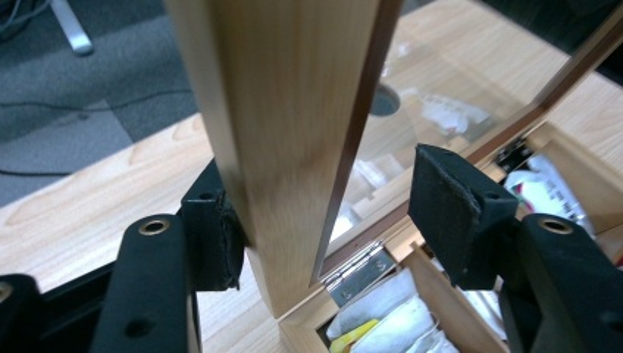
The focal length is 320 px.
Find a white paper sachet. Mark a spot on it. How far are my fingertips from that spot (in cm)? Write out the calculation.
Where the fingertips would meet: at (339, 182), depth ≈ 11.2 cm
White paper sachet: at (371, 306), depth ≈ 17.5 cm
Ahead = object depth − fingertip depth = 17.5 − 11.2 = 6.3 cm
Right of the fingertips ≈ 2.3 cm
Down from the fingertips ≈ 6.9 cm
Straight-line distance = √(ahead² + right² + down²) = √(6.3² + 2.3² + 6.9²) = 9.6 cm
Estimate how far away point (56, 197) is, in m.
0.25
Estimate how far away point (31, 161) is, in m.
1.00
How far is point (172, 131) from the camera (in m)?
0.29
